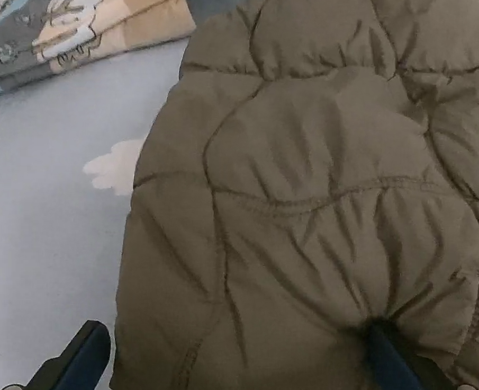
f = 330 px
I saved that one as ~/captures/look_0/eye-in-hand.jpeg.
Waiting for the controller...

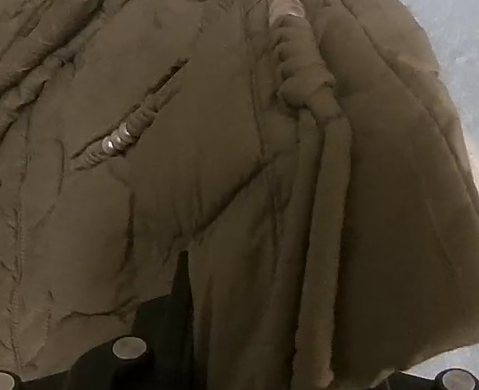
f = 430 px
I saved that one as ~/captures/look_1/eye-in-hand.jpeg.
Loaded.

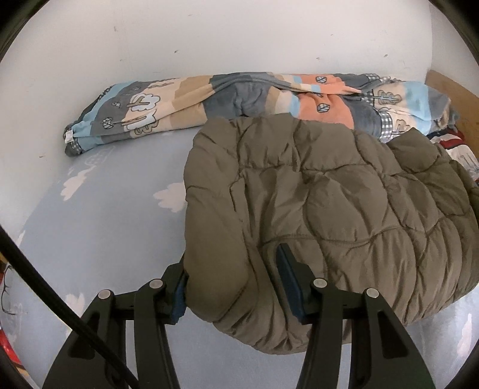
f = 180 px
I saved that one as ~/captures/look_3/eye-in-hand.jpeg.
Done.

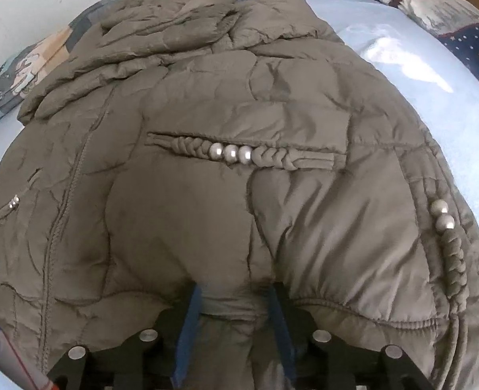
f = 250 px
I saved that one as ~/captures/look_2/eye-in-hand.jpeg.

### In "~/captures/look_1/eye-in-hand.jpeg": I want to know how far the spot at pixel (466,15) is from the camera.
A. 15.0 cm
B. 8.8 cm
A. 15.0 cm

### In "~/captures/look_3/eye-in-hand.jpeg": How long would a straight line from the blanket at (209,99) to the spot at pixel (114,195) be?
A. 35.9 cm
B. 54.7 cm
A. 35.9 cm

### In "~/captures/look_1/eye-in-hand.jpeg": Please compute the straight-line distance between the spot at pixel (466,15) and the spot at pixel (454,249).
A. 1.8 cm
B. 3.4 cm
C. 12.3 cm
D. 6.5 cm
C. 12.3 cm

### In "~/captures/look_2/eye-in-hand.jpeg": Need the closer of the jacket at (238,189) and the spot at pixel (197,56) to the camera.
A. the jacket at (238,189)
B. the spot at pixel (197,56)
A. the jacket at (238,189)

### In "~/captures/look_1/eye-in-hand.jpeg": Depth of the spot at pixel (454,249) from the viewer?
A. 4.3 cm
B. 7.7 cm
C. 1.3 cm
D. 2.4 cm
B. 7.7 cm

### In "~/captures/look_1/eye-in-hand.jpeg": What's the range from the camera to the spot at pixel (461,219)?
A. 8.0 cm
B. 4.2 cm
A. 8.0 cm

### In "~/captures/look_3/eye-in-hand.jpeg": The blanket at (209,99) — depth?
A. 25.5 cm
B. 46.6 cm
B. 46.6 cm

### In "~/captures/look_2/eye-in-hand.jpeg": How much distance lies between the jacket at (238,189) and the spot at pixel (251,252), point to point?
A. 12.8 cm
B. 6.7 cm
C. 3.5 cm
C. 3.5 cm

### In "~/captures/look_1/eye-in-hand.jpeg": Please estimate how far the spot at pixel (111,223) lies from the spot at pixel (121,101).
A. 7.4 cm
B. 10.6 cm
A. 7.4 cm

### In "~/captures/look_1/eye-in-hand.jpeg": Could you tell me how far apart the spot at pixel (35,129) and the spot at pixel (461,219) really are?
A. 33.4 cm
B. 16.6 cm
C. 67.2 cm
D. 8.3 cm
A. 33.4 cm

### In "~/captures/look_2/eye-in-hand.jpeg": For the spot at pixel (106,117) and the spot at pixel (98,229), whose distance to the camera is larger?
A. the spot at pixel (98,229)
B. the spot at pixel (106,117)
B. the spot at pixel (106,117)

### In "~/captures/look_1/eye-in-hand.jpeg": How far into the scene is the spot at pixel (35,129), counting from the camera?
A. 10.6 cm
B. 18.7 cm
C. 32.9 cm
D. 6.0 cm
C. 32.9 cm

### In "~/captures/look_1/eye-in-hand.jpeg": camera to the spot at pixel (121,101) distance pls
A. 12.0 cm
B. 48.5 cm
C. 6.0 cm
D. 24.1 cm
D. 24.1 cm

